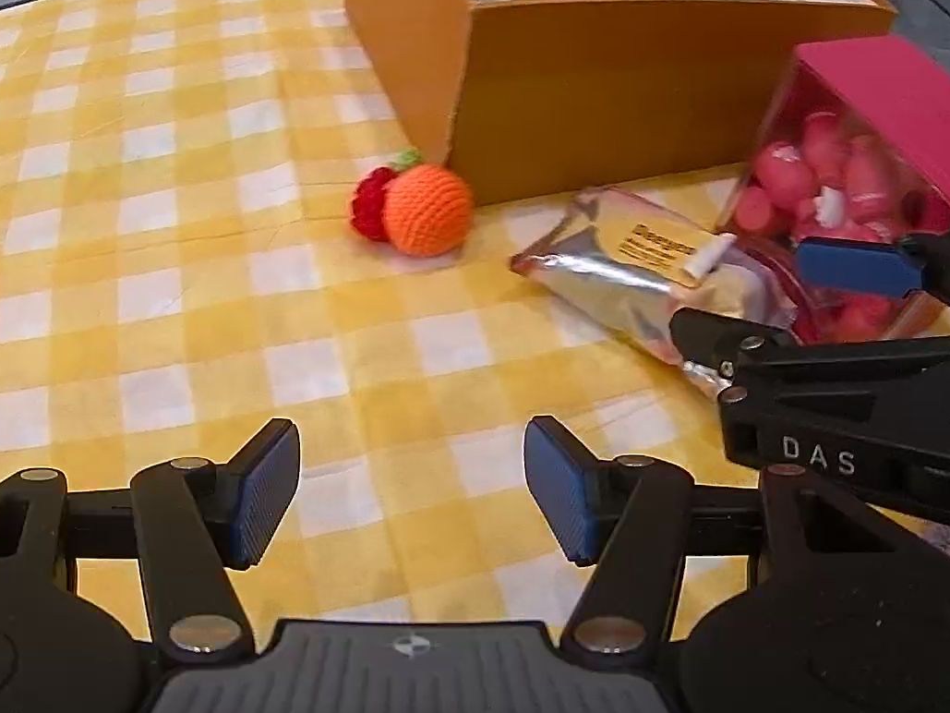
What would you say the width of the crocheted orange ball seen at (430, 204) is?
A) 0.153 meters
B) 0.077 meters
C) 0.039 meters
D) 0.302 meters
C

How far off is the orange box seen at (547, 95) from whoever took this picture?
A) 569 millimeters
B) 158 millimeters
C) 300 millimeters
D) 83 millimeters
C

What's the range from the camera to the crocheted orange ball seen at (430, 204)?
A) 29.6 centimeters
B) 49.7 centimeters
A

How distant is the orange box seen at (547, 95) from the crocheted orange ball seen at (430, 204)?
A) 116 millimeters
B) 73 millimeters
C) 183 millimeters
B

